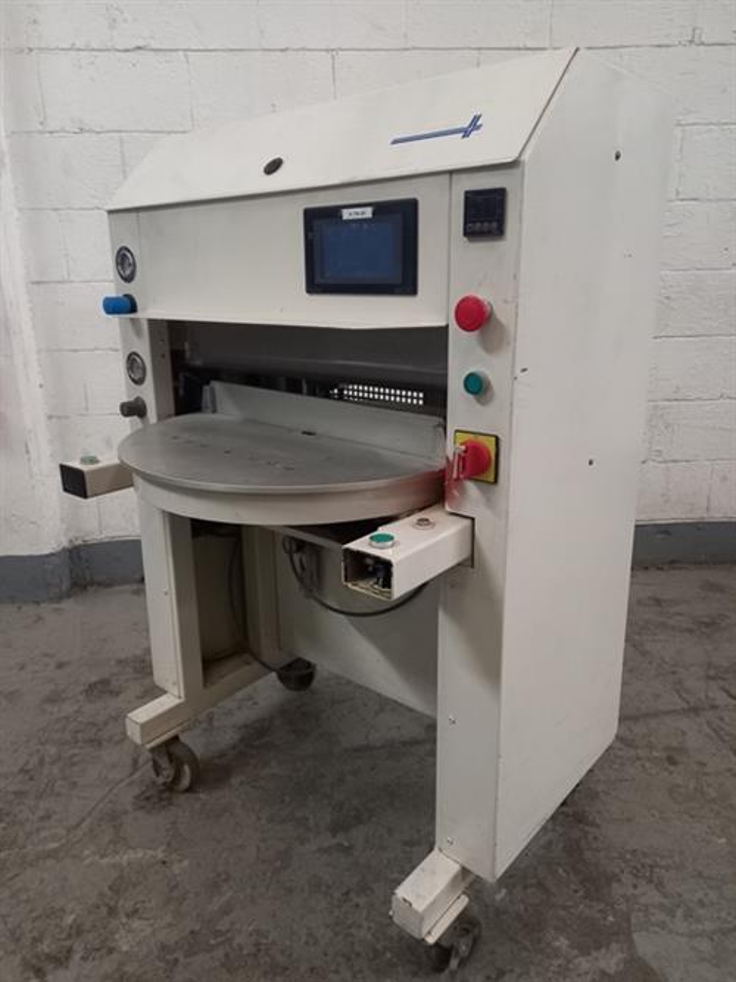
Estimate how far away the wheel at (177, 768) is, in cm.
152.7
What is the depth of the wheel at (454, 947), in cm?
111.1
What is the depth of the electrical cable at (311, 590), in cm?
138.5
